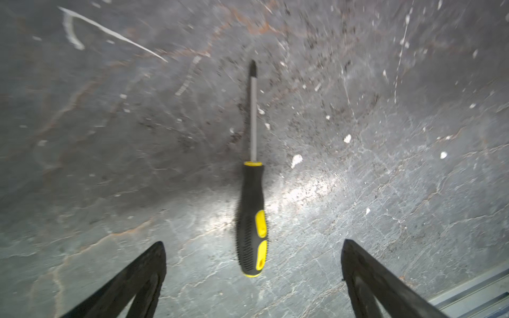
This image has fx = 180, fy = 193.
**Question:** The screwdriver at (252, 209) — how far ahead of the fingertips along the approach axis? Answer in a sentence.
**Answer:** The approach depth from the fingertips to the screwdriver at (252, 209) is about 44 mm.

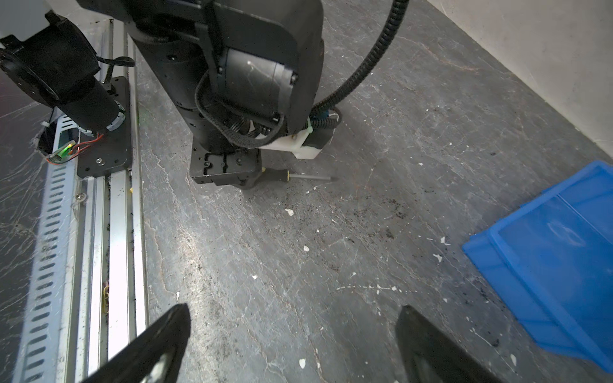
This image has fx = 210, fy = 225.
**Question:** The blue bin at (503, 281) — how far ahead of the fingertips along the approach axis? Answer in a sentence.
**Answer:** The approach depth from the fingertips to the blue bin at (503, 281) is about 105 mm.

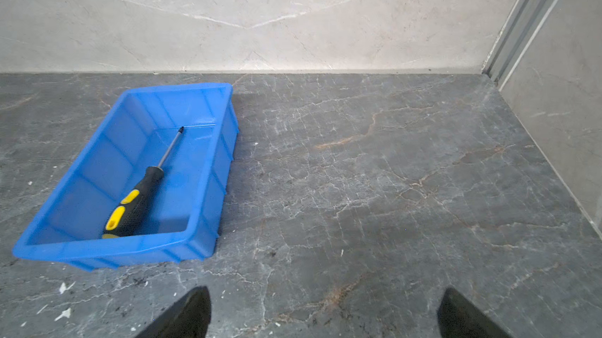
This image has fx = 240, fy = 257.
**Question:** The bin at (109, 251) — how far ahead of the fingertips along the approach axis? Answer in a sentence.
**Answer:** The approach depth from the fingertips to the bin at (109, 251) is about 69 mm.

